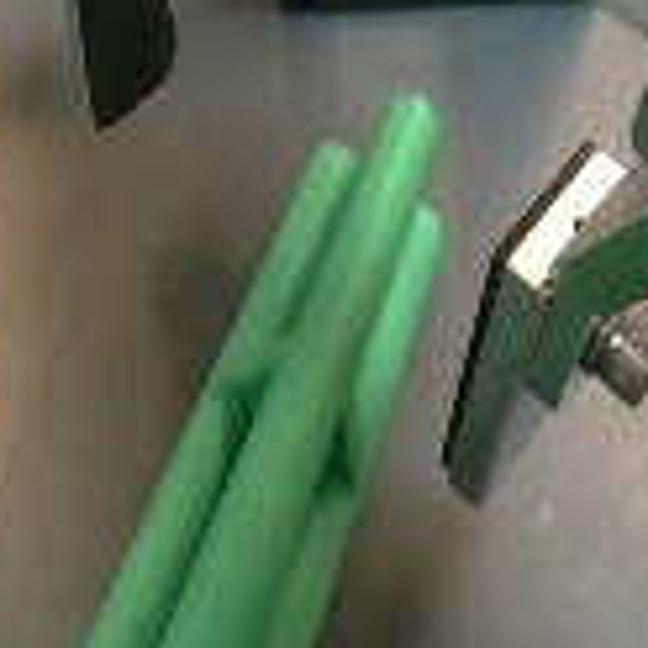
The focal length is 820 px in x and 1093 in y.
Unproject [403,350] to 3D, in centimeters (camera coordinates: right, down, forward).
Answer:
(1.4, 0.4, 15.5)

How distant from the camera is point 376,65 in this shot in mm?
216

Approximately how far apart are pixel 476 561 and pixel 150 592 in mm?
61

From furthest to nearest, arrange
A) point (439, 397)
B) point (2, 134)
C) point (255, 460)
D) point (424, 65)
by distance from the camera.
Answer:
point (424, 65) → point (2, 134) → point (439, 397) → point (255, 460)

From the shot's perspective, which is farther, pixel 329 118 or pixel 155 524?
pixel 329 118

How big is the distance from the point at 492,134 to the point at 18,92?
0.383ft

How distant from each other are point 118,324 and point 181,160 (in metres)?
0.039

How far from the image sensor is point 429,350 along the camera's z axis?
6.79 inches

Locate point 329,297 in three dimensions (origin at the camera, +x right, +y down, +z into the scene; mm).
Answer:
(1, -3, 136)

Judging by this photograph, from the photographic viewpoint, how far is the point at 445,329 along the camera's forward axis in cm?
17.5

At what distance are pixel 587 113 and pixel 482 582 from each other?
0.106 metres

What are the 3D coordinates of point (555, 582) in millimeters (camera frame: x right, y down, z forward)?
(41, 35, 149)

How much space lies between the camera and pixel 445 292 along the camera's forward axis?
180 millimetres

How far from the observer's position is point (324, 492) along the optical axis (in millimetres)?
135

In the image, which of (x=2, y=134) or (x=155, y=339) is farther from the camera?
(x=2, y=134)

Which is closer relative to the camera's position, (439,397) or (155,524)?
(155,524)

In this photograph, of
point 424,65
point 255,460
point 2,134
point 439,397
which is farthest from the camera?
point 424,65

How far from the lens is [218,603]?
0.106m

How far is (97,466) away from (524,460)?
0.267ft

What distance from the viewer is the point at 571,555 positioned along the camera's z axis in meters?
0.152

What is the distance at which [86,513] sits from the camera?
146 millimetres

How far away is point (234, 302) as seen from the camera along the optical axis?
17.4 cm
